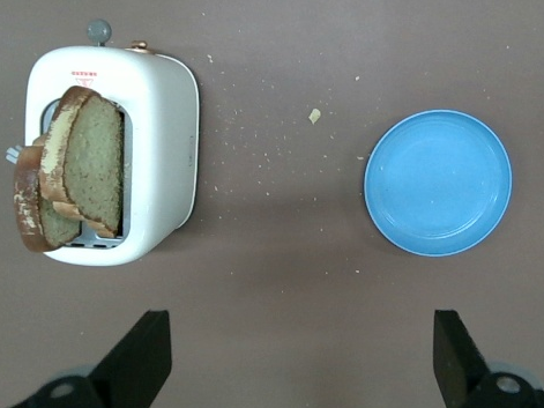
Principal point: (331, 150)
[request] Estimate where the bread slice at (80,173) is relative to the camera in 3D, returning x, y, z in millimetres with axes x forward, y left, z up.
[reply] (376, 213, -20)
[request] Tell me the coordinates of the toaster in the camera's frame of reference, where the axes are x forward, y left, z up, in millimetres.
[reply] (445, 180, 63)
